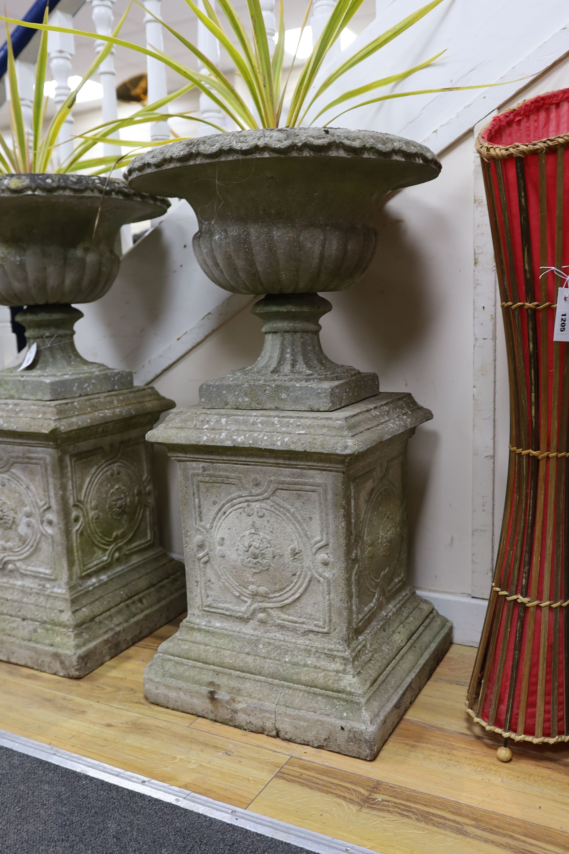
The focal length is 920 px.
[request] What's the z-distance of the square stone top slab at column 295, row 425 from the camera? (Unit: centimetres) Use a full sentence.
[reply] From where the picture was taken, the square stone top slab at column 295, row 425 is about 145.4 centimetres away.
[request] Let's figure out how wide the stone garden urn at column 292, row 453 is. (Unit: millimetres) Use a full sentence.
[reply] The estimated width of the stone garden urn at column 292, row 453 is 410 millimetres.
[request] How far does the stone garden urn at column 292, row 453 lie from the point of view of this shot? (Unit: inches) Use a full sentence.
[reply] Measured from the camera, the stone garden urn at column 292, row 453 is 57.2 inches away.
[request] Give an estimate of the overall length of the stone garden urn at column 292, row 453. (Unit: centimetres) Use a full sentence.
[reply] From one end to the other, the stone garden urn at column 292, row 453 is roughly 100.2 centimetres.
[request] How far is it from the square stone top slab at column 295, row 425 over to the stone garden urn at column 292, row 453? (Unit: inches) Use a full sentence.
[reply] The vector from the square stone top slab at column 295, row 425 to the stone garden urn at column 292, row 453 has a length of 1.7 inches.
